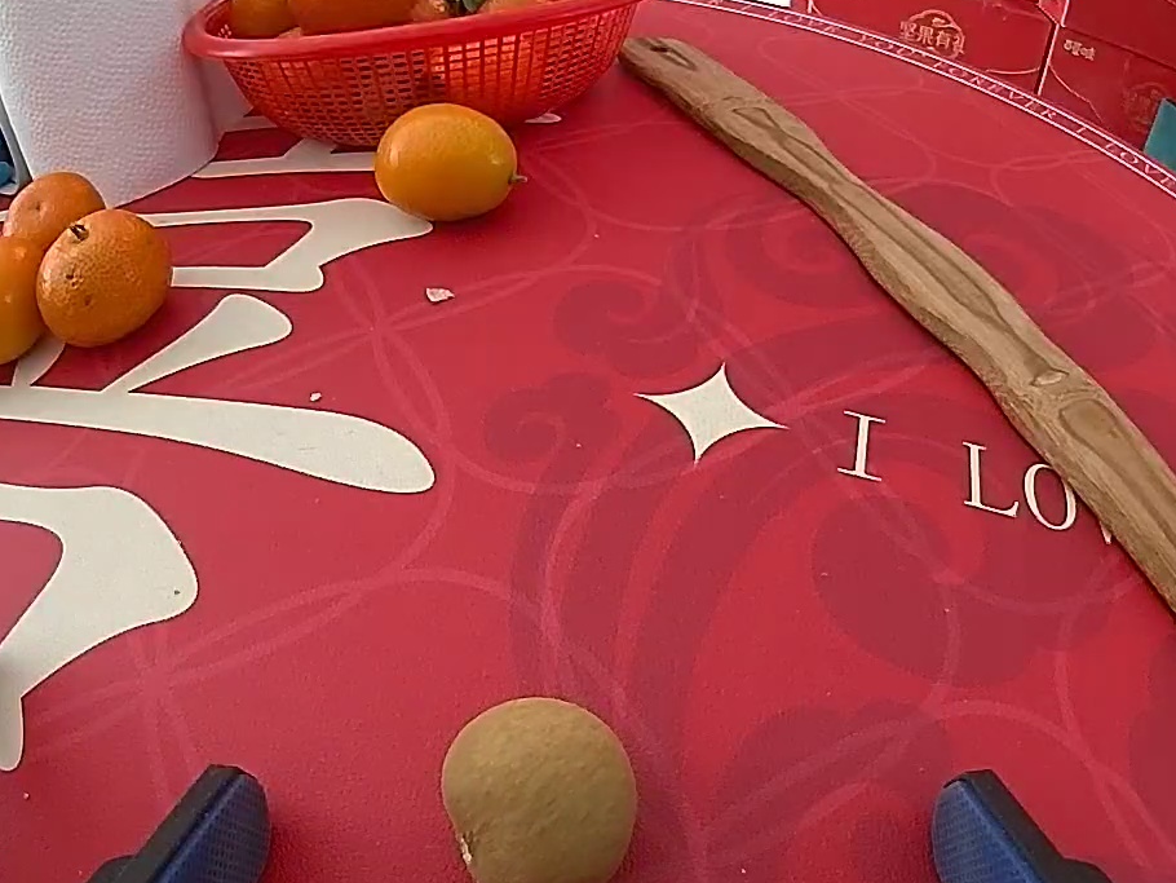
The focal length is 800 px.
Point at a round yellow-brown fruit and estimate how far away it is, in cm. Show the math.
Position in the image: (542, 797)
Edges: (456, 831), (632, 773)
Apparent size = sqrt((632 - 456)^2 + (831 - 773)^2) = 185 px
True size ≈ 2.3 cm
Distance = focal length * true size / apparent size = 800 * 2.3 / 185 = 9.9 cm
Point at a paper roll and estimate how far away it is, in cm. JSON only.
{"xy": [105, 97], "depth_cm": 19.3}
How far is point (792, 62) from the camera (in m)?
0.286
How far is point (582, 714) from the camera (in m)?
0.102
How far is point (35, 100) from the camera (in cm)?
18.3
